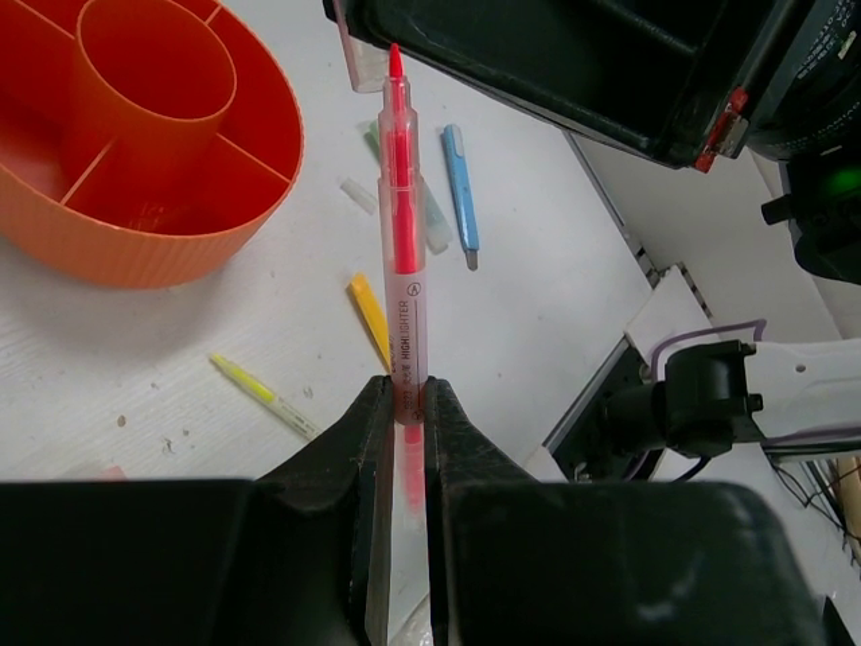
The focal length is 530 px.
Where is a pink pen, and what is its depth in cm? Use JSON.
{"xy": [401, 202], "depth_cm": 11.9}
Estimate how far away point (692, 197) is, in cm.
68.4
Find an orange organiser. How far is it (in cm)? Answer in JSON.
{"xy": [151, 121], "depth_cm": 21.5}
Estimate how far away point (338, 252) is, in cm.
39.3
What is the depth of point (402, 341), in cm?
13.5
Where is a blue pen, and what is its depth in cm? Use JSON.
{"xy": [452, 140], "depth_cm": 49.4}
